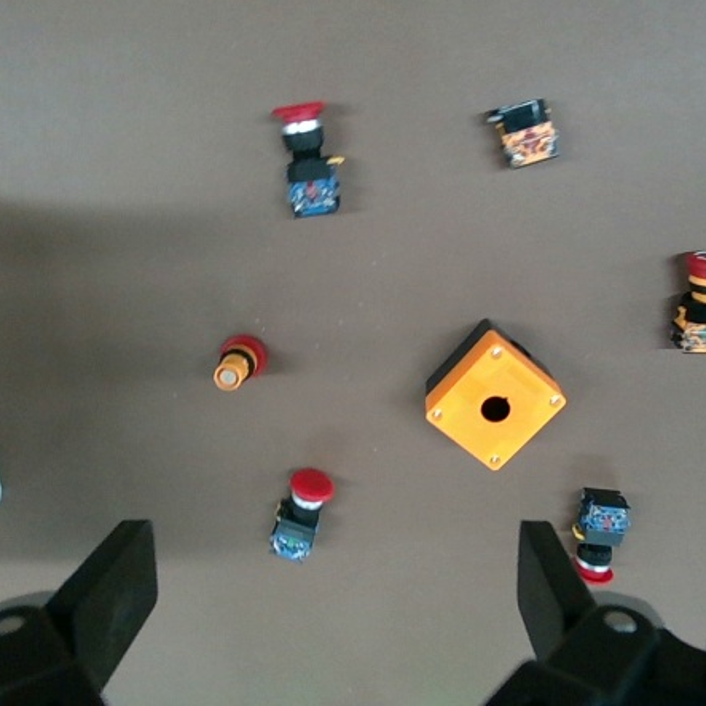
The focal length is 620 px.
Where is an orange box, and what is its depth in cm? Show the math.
Location: (491, 396)
Opposite edges: (452, 440), (530, 355)
Size in the image = sqrt((530 - 452)^2 + (440 - 355)^2) = 115 px
Actual size: about 8.5 cm
Depth = focal length * actual size / size in the image = 620 * 8.5 / 115 = 45.8 cm
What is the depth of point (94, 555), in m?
0.130
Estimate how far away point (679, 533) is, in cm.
55.2
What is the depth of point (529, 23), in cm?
42.9
